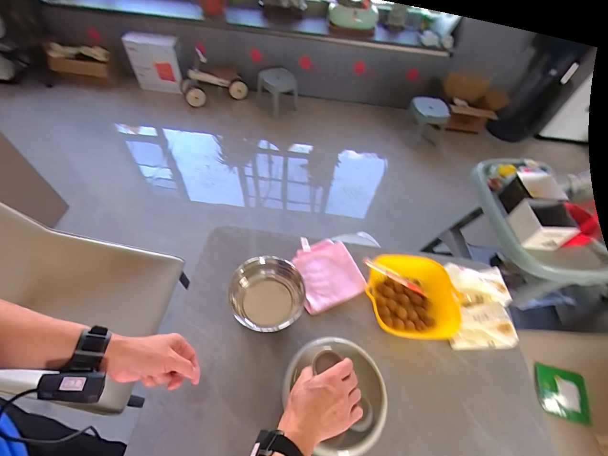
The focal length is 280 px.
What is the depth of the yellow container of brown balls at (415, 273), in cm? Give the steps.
Edges: (368, 296), (458, 297)
Real span ≈ 20.9 cm
Span in the image = √((458 - 368)² + (297 - 296)²) = 90 px
Distance from the camera = focal length · real span / span in the image = 280 · 20.9 / 90 = 65.0 cm
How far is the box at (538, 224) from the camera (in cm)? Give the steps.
Edges: (508, 224), (577, 225)
Real span ≈ 20.4 cm
Span in the image = √((577 - 508)² + (225 - 224)²) = 69 px
Distance from the camera = focal length · real span / span in the image = 280 · 20.4 / 69 = 82.8 cm
